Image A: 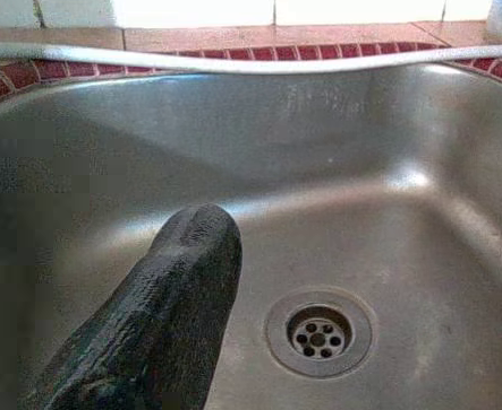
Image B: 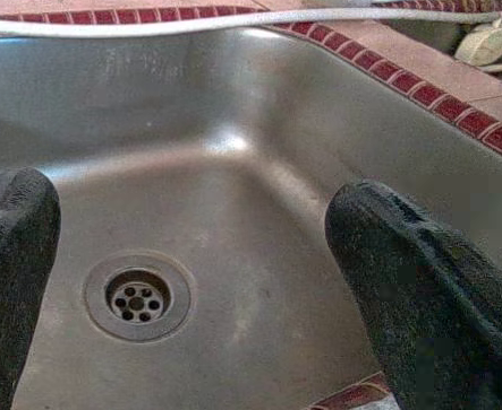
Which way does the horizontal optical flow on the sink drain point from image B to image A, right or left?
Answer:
Right.
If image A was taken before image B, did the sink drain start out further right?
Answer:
Yes.
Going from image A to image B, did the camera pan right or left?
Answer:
Right.
